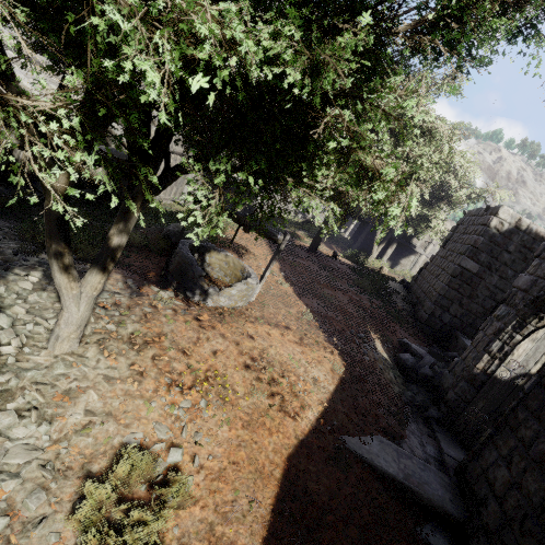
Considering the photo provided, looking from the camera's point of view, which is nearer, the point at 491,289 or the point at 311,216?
the point at 491,289

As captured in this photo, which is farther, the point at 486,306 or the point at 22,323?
the point at 486,306

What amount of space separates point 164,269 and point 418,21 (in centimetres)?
620

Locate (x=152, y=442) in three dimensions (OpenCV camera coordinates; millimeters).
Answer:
(-1425, 2048, 4184)

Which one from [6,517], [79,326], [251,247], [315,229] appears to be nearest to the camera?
[6,517]

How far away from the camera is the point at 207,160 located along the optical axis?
3.25 metres

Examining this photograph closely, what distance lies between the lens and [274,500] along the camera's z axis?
416 cm

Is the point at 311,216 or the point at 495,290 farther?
the point at 311,216

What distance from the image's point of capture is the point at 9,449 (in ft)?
11.5

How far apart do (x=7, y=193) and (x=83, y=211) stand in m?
1.86

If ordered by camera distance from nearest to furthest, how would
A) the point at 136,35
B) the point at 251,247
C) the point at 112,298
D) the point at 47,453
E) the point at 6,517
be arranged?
the point at 136,35 < the point at 6,517 < the point at 47,453 < the point at 112,298 < the point at 251,247

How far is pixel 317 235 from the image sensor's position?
1531 centimetres

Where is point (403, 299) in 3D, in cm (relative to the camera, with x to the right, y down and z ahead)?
(584, 122, 1517)

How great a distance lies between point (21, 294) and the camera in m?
5.27

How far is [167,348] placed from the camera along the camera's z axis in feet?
17.0

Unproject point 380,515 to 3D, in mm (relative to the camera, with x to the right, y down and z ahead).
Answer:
(1524, 3445, 4648)

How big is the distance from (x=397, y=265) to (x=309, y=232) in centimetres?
848

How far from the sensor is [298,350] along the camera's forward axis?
21.9ft

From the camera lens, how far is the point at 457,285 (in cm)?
1260

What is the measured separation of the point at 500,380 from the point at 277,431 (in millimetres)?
5221

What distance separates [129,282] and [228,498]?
13.9 ft

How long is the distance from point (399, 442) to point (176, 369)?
4.35 m

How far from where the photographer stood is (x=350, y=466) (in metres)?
5.10
